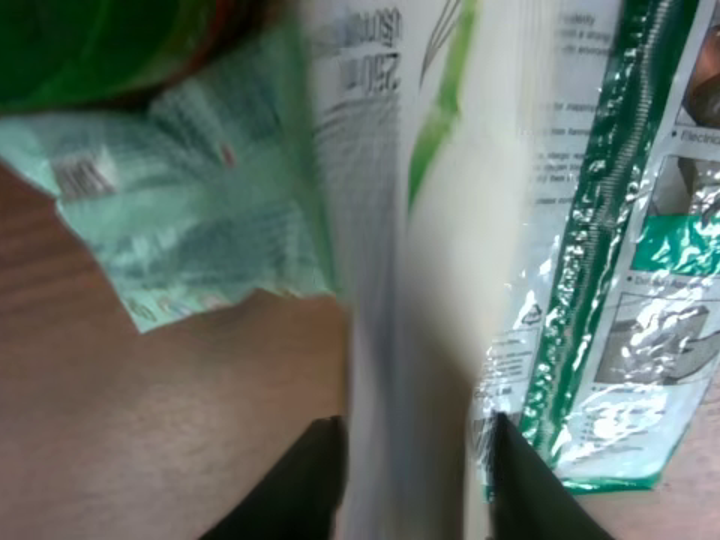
> How far is the surface at (x=33, y=357) from me, looking through this camera in centimeters? No need to be exact. Number only.
22
> How far is the surface at (x=636, y=449) from me, looking through this camera in centimeters? No need to be exact. Number only.
20
> How far is the surface at (x=95, y=357) from me, looking through this camera in centimeters? No need to be exact. Number only.
22
> How far is the surface at (x=554, y=416) from me, looking through this camera in centimeters? No need to be exact. Number only.
19
> How far is the surface at (x=242, y=435) from me, looking through this camera in centimeters? No need to be exact. Number only.
24
> How far is the surface at (x=54, y=146) from me, looking through this camera in centimeters? No need to be exact. Number only.
15
> distance camera the surface at (x=597, y=228)
Use centimeters. No need to be exact. Number only.
16
> Measure the straight-line distance from the surface at (x=597, y=228) to the surface at (x=242, y=435). Use centimeters. No need to be exact. Number only.
18
